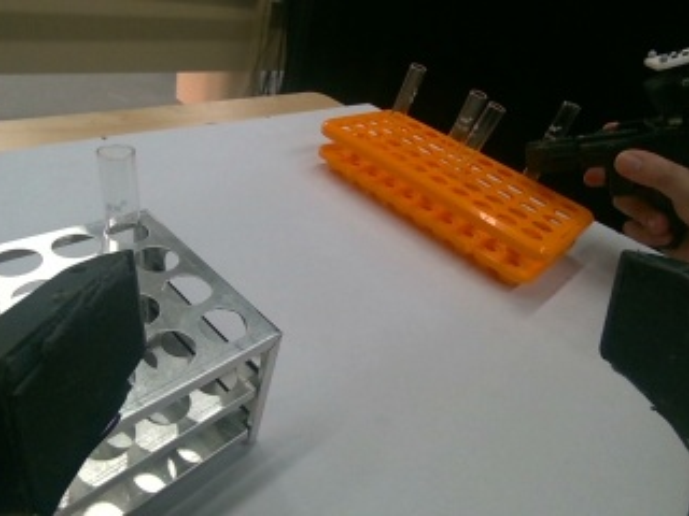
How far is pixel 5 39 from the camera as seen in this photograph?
4.112 feet

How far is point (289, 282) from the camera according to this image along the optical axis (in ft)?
1.064

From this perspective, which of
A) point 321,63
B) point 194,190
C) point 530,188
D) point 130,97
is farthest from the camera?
point 130,97

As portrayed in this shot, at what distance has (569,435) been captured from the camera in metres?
0.277

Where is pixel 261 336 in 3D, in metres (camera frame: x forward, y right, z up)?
(0.180, -0.032, -0.030)

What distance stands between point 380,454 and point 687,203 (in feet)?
1.044

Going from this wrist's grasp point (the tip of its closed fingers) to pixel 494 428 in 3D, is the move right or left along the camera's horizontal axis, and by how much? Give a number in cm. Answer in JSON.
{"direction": "right", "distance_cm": 8.0}

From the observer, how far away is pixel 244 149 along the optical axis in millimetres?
473

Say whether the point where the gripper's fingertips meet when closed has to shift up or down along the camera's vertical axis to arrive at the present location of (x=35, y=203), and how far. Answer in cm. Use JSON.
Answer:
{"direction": "up", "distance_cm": 4.1}

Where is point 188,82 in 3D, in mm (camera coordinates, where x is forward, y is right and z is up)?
(2131, -726, 814)

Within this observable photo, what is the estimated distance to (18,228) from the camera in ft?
0.971

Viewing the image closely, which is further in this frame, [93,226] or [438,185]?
[438,185]

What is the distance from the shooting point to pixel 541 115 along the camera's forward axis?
1071mm

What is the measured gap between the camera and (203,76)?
2007 millimetres

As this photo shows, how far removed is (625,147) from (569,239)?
8.7 cm

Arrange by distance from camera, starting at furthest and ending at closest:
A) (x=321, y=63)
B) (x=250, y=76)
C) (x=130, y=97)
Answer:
(x=130, y=97), (x=250, y=76), (x=321, y=63)

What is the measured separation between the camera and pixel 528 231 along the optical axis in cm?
37.4

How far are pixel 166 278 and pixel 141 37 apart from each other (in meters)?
1.622

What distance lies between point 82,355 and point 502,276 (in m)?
0.358

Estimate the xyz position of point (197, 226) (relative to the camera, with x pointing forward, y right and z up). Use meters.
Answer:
(0.349, -0.112, 0.024)

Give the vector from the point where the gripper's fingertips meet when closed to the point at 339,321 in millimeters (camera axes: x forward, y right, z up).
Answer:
(193, -8, -39)

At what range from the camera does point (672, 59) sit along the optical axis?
1.225ft

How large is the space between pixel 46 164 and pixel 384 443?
1.097ft

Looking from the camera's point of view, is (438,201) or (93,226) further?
(438,201)

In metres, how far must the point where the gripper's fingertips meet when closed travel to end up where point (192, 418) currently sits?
0.106

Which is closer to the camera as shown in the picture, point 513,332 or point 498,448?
point 498,448

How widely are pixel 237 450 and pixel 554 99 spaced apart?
3.494 feet
